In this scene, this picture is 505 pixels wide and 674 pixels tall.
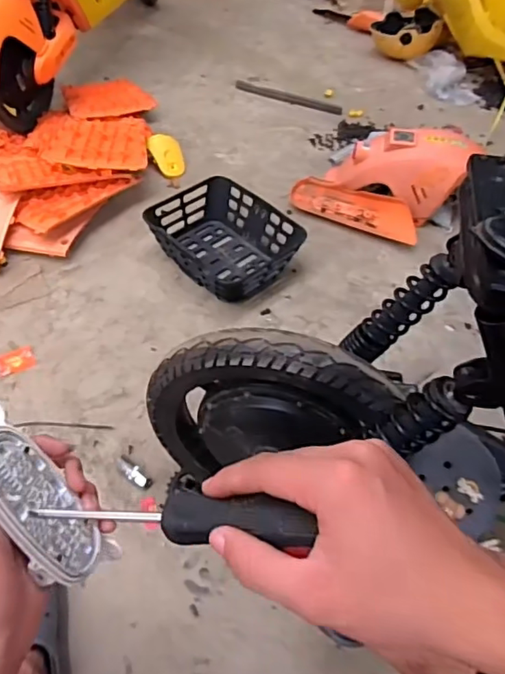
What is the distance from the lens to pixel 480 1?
1.84m

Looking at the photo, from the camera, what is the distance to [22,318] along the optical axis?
3.736 feet

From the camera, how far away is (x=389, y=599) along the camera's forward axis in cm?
25.8

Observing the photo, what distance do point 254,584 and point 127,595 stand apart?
64.6 centimetres

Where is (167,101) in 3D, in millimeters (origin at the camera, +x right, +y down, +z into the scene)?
(-306, -845, 1829)

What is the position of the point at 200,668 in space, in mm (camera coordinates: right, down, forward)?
(-76, 445, 802)

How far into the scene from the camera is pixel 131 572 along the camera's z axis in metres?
0.85

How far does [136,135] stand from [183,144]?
160mm

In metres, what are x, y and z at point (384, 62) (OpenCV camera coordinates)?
(0.525, -1.101, 2.100)

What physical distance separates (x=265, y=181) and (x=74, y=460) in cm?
130.9

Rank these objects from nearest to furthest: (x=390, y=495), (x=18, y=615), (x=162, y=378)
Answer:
(x=390, y=495) < (x=18, y=615) < (x=162, y=378)

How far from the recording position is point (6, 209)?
4.139 feet

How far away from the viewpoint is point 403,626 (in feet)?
0.84

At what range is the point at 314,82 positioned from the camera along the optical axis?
1.92m

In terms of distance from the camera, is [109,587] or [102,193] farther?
[102,193]

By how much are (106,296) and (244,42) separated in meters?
1.48

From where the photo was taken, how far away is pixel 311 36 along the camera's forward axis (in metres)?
2.06

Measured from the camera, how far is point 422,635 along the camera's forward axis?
256mm

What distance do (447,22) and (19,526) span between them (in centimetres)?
223.0

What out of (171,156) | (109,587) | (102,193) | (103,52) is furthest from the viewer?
(103,52)

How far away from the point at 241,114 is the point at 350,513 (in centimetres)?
175.9

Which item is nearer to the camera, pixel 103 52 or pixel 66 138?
pixel 66 138

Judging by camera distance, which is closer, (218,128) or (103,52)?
(218,128)
